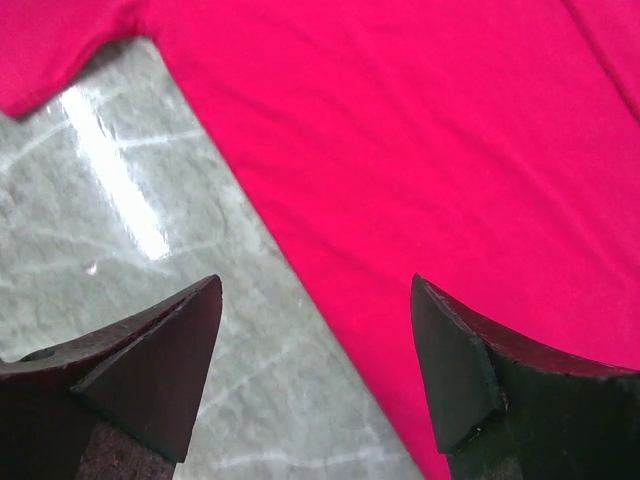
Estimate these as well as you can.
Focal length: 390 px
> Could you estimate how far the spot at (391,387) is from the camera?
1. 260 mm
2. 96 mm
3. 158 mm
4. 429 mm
1
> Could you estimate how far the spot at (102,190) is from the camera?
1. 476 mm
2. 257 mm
2
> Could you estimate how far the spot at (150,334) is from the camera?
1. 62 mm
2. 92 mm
2
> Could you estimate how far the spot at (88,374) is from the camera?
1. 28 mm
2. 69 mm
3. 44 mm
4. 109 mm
2
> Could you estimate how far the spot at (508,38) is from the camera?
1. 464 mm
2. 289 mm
2
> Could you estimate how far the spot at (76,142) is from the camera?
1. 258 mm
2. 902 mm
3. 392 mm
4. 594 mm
1
